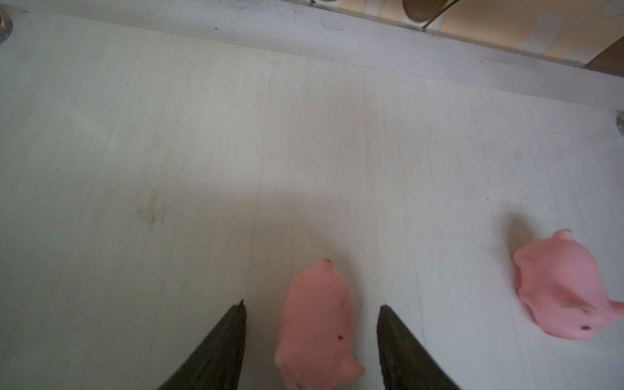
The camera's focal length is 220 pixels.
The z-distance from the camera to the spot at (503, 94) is 170 mm.
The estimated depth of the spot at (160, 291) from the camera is 97 mm.
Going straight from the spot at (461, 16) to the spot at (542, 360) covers 359 mm.
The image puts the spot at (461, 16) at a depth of 290 mm.
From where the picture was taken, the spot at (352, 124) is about 140 mm away.
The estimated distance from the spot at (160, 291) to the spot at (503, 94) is 256 mm.
